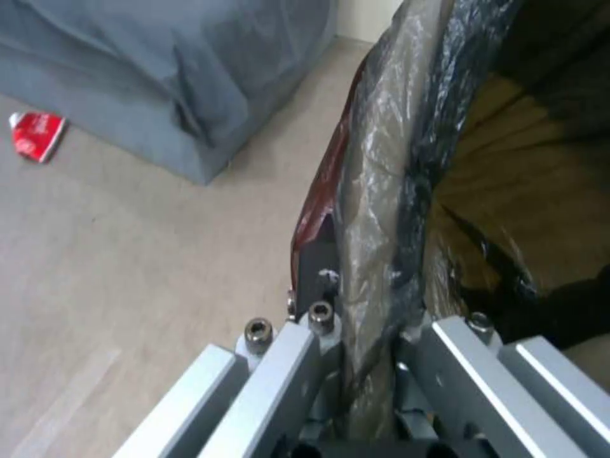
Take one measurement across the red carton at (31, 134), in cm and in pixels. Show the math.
Physical size ≈ 13.1 cm
Opposite edges: (22, 156), (42, 112)
Size in the image = √((42 - 22)² + (156 - 112)²) = 48 px
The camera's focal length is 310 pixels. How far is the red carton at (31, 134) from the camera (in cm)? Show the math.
Depth = focal length × physical size / size in the image = 310 × 13.1 / 48 = 84.6 cm
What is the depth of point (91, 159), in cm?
83.8
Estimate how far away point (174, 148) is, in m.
0.735
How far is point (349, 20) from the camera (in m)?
1.171
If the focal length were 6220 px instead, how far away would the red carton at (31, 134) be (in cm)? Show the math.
Depth = focal length × physical size / size in the image = 6220 × 13.1 / 48 = 1697.5 cm
